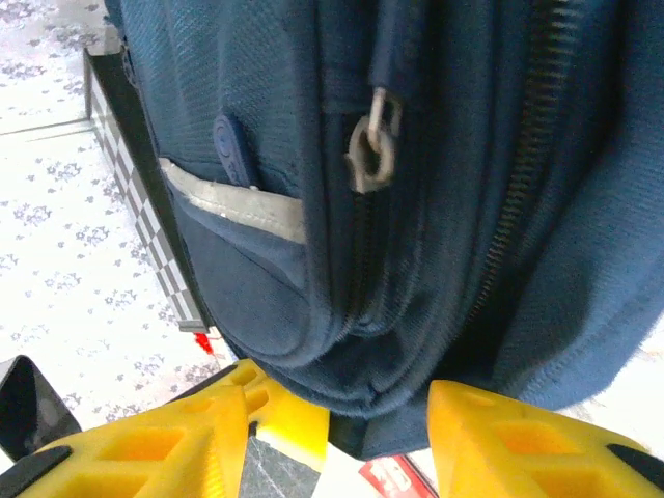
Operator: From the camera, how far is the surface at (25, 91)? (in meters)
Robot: The camera is 0.564 meters from the surface at (25, 91).
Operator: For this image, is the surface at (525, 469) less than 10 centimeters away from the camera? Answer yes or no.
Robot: yes
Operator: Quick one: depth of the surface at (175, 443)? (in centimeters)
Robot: Maybe 7.0 centimeters.
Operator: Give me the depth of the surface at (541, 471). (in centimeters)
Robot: It's roughly 5.8 centimeters from the lens.
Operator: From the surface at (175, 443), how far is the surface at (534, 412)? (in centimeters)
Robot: Looks like 6.5 centimeters.
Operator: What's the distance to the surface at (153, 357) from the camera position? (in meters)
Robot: Maybe 0.674 meters.
